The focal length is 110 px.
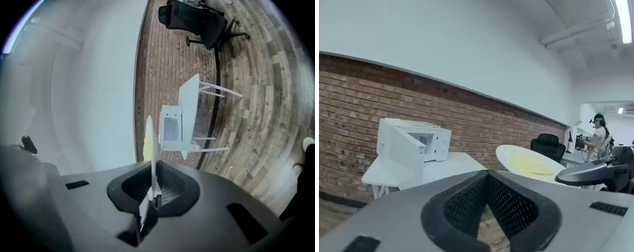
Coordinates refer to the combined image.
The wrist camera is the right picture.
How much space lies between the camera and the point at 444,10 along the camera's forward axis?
2.723ft

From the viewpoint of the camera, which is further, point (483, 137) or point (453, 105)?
point (483, 137)

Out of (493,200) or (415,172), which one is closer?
(493,200)

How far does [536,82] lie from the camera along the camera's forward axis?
1.59 metres

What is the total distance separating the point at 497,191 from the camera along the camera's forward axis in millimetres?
93

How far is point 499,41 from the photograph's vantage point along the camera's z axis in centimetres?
118.3

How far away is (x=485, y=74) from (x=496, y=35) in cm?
58.4

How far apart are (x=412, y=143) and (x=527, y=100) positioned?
1541 mm

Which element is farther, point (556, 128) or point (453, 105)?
point (556, 128)

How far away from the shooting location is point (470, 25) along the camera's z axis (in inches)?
38.99

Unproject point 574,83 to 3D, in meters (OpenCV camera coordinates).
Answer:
(2.723, -1.144, 2.430)

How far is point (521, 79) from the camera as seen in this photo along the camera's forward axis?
1.43m

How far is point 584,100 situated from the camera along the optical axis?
223.1 centimetres

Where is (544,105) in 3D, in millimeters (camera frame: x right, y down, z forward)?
(1147, -336, 1747)

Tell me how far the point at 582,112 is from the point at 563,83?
1.07m

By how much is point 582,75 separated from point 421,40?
12.340 feet

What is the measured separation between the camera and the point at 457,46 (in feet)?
3.18
